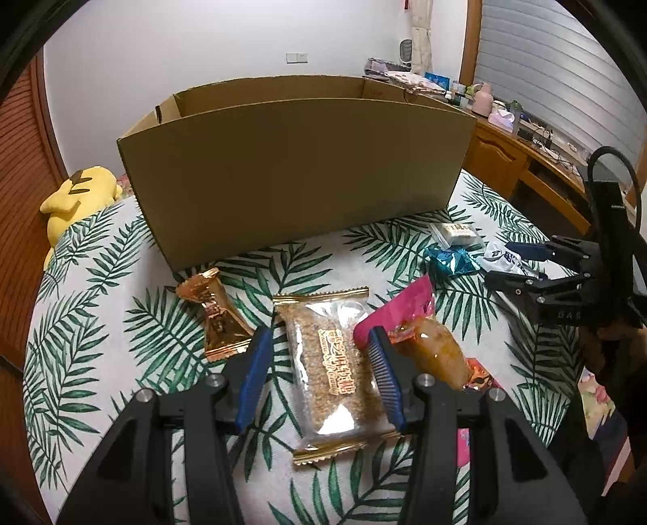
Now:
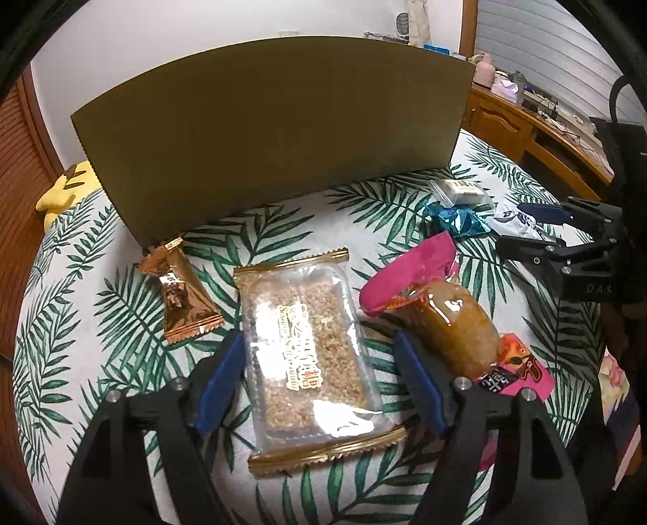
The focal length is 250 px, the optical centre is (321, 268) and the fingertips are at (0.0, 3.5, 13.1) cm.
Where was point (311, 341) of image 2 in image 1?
[345, 358]
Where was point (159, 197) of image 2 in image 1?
[197, 230]
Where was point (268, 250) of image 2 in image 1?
[294, 283]
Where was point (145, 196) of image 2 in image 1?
[184, 228]
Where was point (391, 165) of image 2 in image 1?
[397, 209]
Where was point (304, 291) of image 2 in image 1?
[338, 320]
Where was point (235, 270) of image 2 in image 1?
[276, 299]
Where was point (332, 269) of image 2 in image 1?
[358, 303]
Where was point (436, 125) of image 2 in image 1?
[438, 174]
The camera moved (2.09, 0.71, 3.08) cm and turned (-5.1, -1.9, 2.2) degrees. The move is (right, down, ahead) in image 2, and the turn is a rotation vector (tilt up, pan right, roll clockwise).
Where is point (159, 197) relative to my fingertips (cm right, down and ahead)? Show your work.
Same point in image 1: (197, 230)
Lens distortion: too large to triangulate
Depth by eye ≈ 13.8 cm
Right of the camera ≈ -11.0 cm
Down from the camera ≈ -4.8 cm
Offset = (right, down, depth) − fingertips = (-11.0, -4.8, 13.8) − (0.0, 3.5, 13.1) = (-11.0, -8.3, 0.7) cm
Would closing now pinch that exact spot? no
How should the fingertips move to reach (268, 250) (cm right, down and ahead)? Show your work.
Same point in image 1: (294, 283)
Lens distortion: small
With the camera's turn undone = (294, 283) rotated by (5.1, 1.9, -2.2) degrees = (303, 262)
Parallax in x = 303 − 268 = 35 px
Pixels from centre = 303 − 321 = -18 px
Depth = (focal length × move right − pixels from centre × move ahead) ÷ parallax = (250 × 2.09 − (-18) × 3.08) ÷ 35 = (522.5 − (-55.44)) ÷ 35 = 577.94 ÷ 35 = 16.5 cm
Right of the camera = (x − centre x) × depth ÷ focal length = (268 − 321) × 16.5 ÷ 250 = -3.5 cm
Down from the camera = (y − centre y) × depth ÷ focal length = (250 − 268) × 16.5 ÷ 250 = -1.2 cm
Offset = (right, down, depth) − fingertips = (-3.5, -1.2, 16.5) − (0.0, 3.5, 13.1) = (-3.5, -4.7, 3.4) cm
Would closing now pinch that exact spot? no
